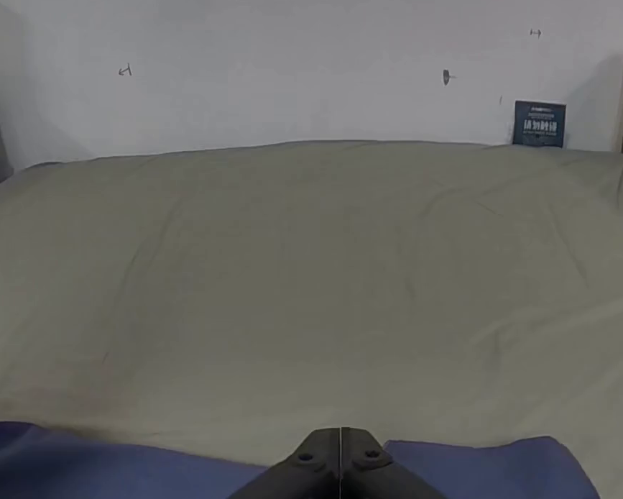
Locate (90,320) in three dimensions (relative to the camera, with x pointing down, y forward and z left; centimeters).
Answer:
(8.7, 46.8, 28.1)

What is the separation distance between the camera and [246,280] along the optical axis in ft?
1.71

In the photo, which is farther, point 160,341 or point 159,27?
point 159,27

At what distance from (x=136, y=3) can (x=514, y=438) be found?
1.38m

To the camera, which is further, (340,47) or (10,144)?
(10,144)

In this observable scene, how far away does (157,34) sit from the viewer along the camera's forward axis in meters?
1.08

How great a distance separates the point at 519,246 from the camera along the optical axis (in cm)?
54.5

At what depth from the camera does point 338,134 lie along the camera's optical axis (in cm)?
119.0

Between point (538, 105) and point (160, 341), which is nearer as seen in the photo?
point (160, 341)

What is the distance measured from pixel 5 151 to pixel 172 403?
154.7cm

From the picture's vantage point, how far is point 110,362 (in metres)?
0.40

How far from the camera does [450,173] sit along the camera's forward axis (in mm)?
820

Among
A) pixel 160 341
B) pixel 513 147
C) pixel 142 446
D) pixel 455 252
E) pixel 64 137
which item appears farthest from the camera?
pixel 64 137

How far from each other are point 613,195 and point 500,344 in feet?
1.78

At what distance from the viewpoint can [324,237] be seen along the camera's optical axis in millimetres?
605

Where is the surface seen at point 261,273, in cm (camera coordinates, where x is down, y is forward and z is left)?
(3.1, 53.2, 6.6)

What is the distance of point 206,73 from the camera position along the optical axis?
113.6cm

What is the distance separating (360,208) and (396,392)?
1.288 ft

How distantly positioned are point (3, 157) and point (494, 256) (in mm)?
1734

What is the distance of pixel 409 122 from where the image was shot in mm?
1152

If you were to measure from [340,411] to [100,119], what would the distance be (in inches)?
51.01

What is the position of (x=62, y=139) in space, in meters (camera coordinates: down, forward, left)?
(-0.395, 1.273, 0.902)

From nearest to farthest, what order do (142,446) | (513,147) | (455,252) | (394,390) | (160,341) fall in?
(142,446) < (394,390) < (160,341) < (455,252) < (513,147)
